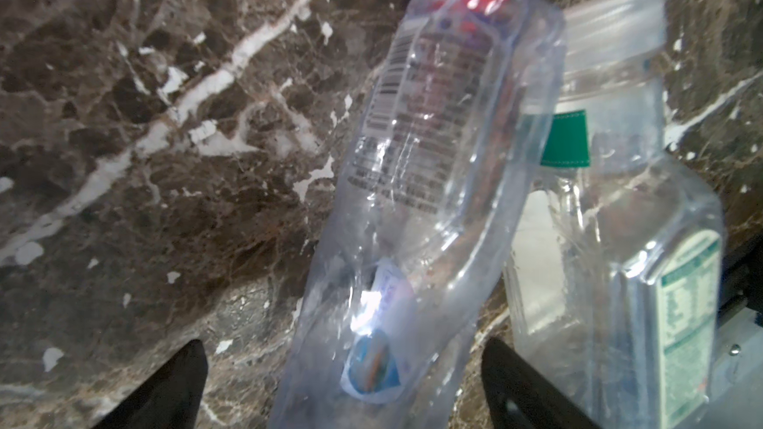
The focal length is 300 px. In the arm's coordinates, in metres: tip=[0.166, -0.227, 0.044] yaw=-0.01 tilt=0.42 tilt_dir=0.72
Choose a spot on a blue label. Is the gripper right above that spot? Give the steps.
Blue label: at (376, 364)
Going straight down, the gripper lands at: (319, 300)
Gap right in the image ≈ 0.003 m
Gap up in the image ≈ 0.010 m (measured parallel to the ground, though from here the point appears below the landing spot)
Image right, in the arm's axes = (cos(yaw), sin(yaw)) = (cos(-0.01), sin(-0.01)) = (1.000, -0.010)
Image up, in the arm's axes = (-sin(yaw), cos(yaw)) = (0.010, 1.000)
Move = gap right × image right + gap up × image up = 0.003 × (1.000, -0.010) + 0.010 × (0.010, 1.000) = (0.003, 0.010) m
Goal = tip + move = (0.166, -0.227) + (0.003, 0.010) = (0.169, -0.217) m
Distance to move = √(0.003² + 0.010²) = 0.010 m
Lined up (within 0.02 m)? 0.010 < 0.02, so yes
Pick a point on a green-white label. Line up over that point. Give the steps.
Green-white label: at (688, 331)
Going straight down, the gripper lands at: (319, 300)
Gap right in the image ≈ 0.114 m
Gap up in the image ≈ 0.002 m
Image right, in the arm's axes = (cos(yaw), sin(yaw)) = (cos(-0.01), sin(-0.01)) = (1.000, -0.010)
Image up, in the arm's axes = (-sin(yaw), cos(yaw)) = (0.010, 1.000)
Move = gap right × image right + gap up × image up = 0.114 × (1.000, -0.010) + 0.002 × (0.010, 1.000) = (0.114, 0.001) m
Goal = tip + move = (0.166, -0.227) + (0.114, 0.001) = (0.280, -0.226) m
Distance to move = √(0.114² + 0.001²) = 0.114 m
Already lined up (within 0.02 m)? 0.114 ≥ 0.02, so no
